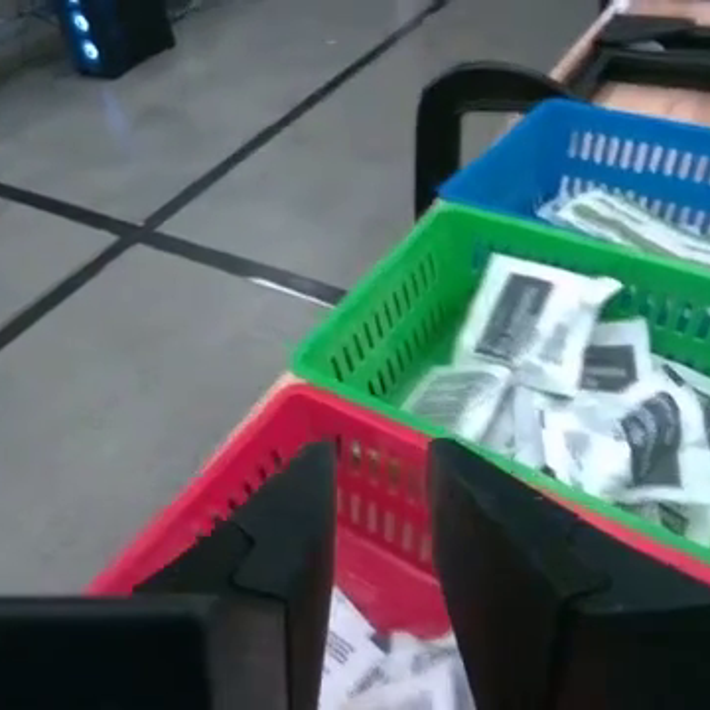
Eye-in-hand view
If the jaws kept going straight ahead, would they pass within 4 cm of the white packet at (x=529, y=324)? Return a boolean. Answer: False
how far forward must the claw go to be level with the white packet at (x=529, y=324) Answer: Looks like 14.1 cm.
